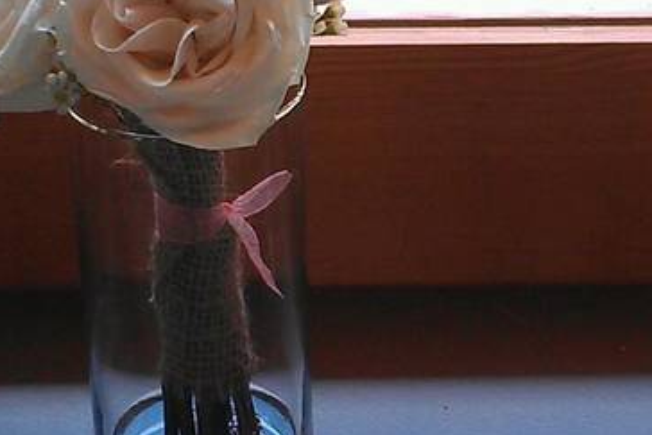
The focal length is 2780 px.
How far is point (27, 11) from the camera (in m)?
0.955
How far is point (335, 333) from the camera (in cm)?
126.9
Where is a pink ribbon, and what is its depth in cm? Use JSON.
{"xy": [224, 217], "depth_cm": 105.0}
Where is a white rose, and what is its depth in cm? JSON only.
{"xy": [188, 22], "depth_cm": 94.7}
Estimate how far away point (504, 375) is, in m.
1.237
